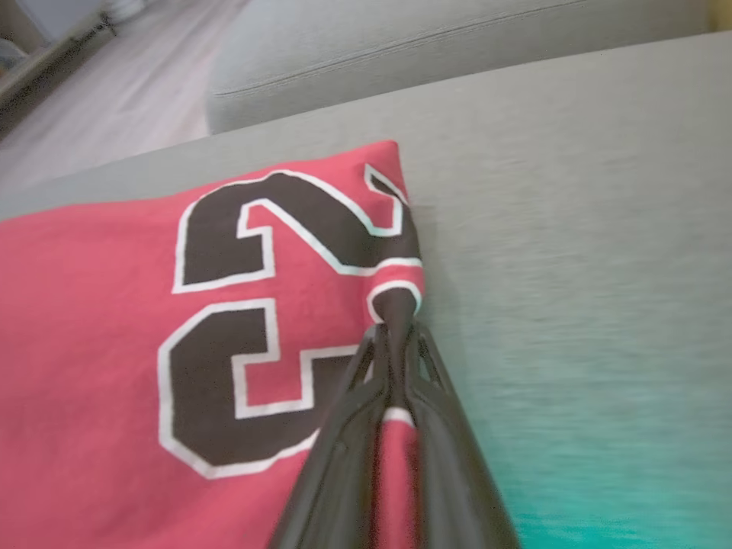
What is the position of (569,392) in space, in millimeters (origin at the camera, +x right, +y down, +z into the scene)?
(51, 29, 88)

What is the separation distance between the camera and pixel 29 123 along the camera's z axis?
1.836m

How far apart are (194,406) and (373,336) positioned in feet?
0.150

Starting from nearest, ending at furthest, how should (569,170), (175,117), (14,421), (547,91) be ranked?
(14,421)
(569,170)
(547,91)
(175,117)

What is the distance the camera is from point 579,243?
116 millimetres

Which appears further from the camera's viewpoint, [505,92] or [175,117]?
[175,117]

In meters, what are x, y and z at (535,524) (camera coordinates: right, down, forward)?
(0.037, 0.054, 0.074)

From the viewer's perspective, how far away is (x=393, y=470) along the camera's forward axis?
0.066 m

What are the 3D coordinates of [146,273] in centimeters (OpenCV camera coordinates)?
(-6.1, 0.0, 10.9)

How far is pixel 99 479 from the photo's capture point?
3.38 inches

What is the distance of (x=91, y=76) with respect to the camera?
6.610 ft

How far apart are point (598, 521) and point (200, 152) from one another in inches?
10.74

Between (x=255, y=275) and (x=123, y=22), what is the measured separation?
133.85 inches

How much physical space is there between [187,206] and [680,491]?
150mm

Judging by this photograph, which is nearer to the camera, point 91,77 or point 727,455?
point 727,455

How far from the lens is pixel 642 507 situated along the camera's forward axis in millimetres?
70

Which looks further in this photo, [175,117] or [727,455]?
[175,117]

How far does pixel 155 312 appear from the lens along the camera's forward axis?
10.1 centimetres

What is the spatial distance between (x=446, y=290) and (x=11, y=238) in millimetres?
145

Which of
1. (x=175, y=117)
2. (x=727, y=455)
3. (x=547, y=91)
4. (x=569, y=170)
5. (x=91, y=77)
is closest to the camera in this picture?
(x=727, y=455)

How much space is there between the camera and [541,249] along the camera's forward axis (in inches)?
4.65

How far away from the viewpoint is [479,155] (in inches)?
6.29

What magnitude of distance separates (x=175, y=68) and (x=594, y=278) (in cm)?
198.9
